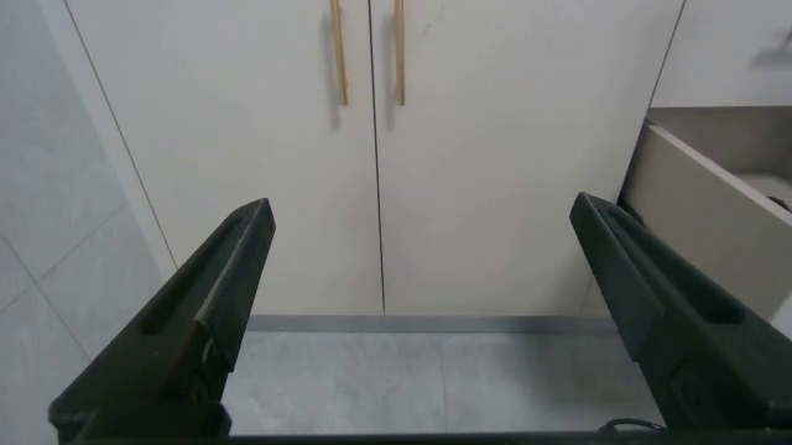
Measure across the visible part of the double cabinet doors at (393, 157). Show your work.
Actual size ≈ 80.6 cm
Opposite edges: (131, 157), (629, 157)
Apparent size = 629 - 131 = 498 px
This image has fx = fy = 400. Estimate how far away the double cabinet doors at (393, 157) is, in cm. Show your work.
Depth = focal length · actual size / apparent size = 400 · 80.6 / 498 = 64.7 cm
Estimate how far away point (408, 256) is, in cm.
77.7
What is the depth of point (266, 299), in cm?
84.3
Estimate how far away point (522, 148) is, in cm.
64.0
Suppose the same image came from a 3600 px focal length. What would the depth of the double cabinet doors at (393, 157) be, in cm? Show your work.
Depth = focal length · actual size / apparent size = 3600 · 80.6 / 498 = 582.7 cm
